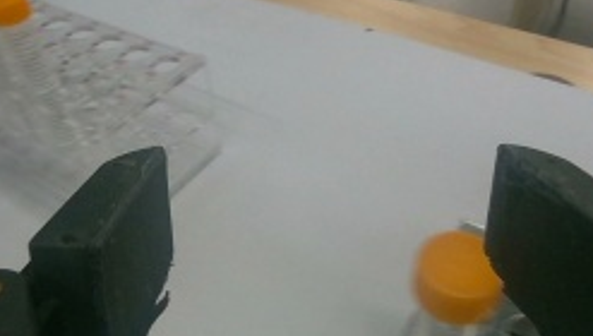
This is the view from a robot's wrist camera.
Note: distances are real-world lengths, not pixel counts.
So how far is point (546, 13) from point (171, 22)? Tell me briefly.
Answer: Between point (546, 13) and point (171, 22), the distance is 1.400 metres.
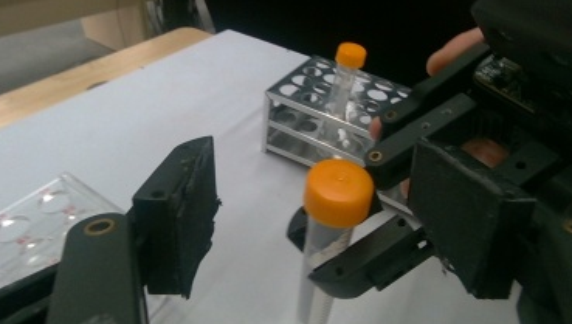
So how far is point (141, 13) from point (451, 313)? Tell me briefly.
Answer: Between point (141, 13) and point (451, 313), the distance is 1.843 metres.
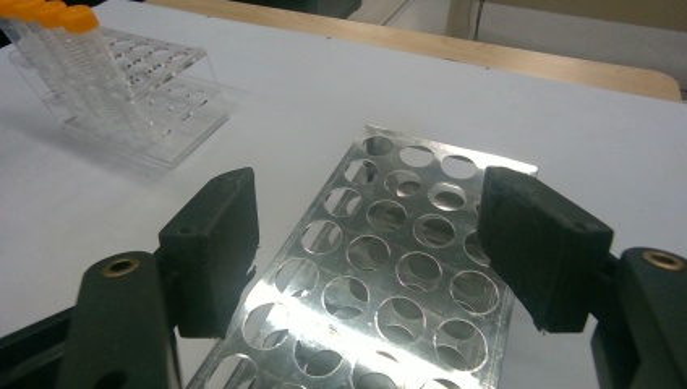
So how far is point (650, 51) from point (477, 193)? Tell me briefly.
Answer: Between point (650, 51) and point (477, 193), the distance is 2.276 metres.
